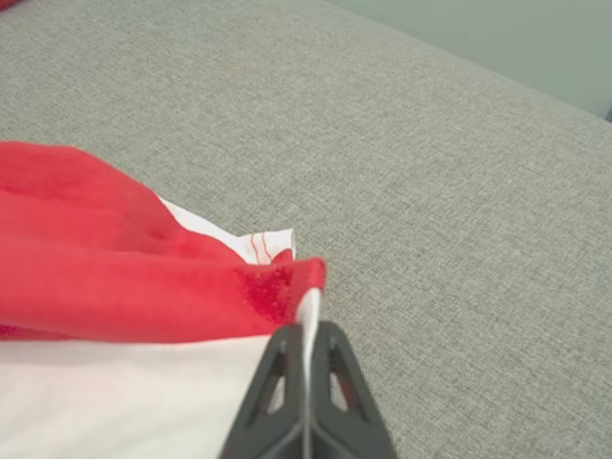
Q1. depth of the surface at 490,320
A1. 8.0 in

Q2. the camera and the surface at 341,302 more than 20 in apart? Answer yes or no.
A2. no

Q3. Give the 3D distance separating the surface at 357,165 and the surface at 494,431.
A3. 5.3 in

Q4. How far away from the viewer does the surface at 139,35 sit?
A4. 13.4 in

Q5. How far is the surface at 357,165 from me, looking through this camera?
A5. 10.3 in

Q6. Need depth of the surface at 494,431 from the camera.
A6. 6.8 in

